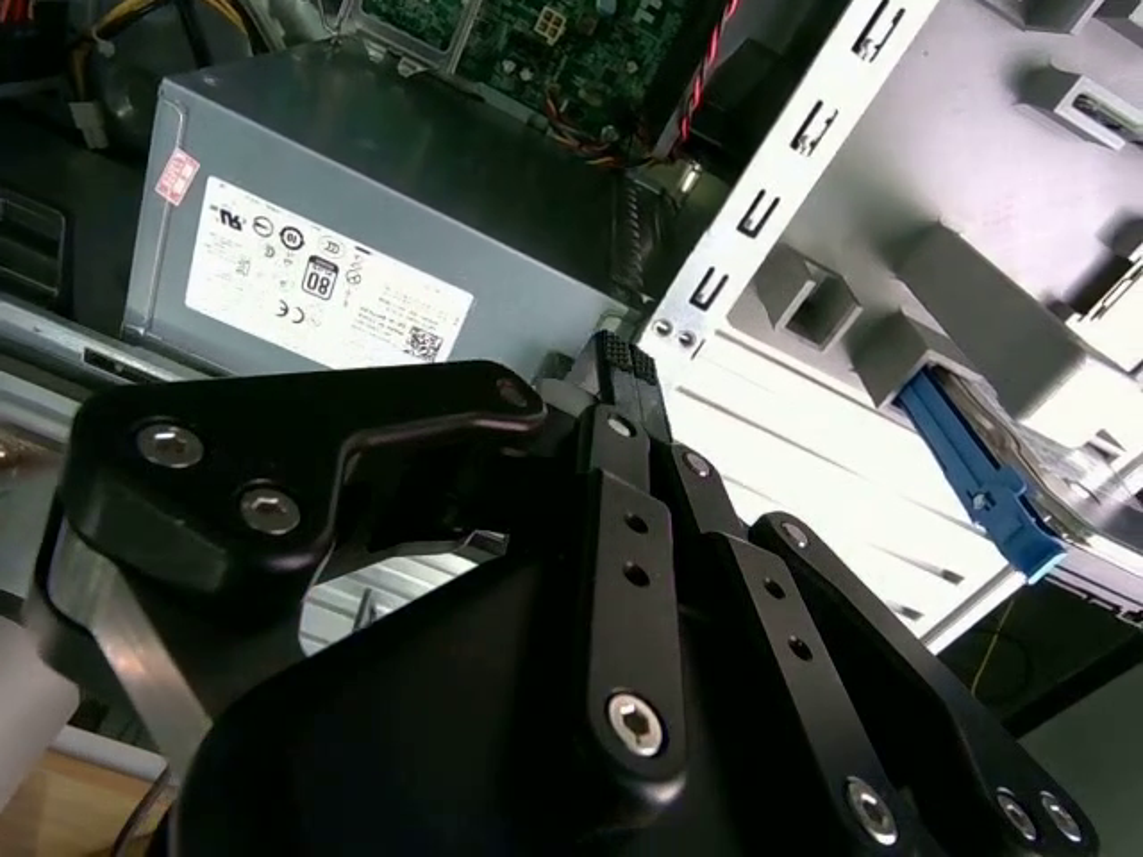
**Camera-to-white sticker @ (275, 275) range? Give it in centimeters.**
20.3 cm

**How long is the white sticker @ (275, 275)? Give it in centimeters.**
7.7 cm

